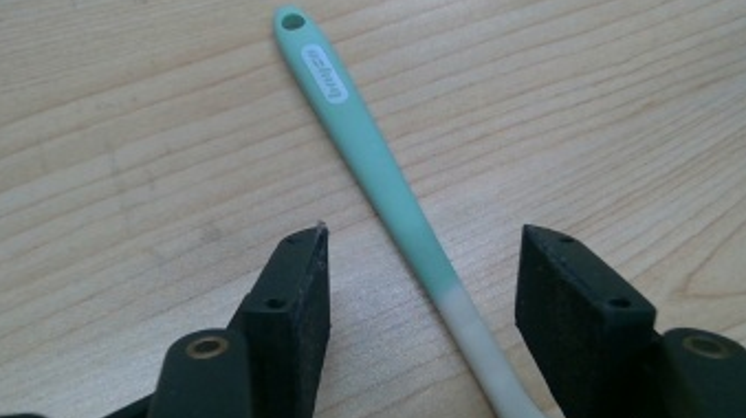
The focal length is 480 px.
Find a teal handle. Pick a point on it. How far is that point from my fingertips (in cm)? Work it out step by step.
Where the fingertips would meet: at (417, 246), depth: about 11.2 cm
Teal handle: at (311, 56), depth: about 15.0 cm
Ahead = object depth - fingertip depth = 15.0 - 11.2 = 3.8 cm
Right of the fingertips: about -3.0 cm
Down from the fingertips: about -5.9 cm
Distance = sqrt(ahead^2 + right^2 + down^2) = sqrt(3.8^2 + (-3.0)^2 + (-5.9)^2) = 7.6 cm
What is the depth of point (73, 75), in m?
0.15
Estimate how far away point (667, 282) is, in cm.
13.6
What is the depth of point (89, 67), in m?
0.15
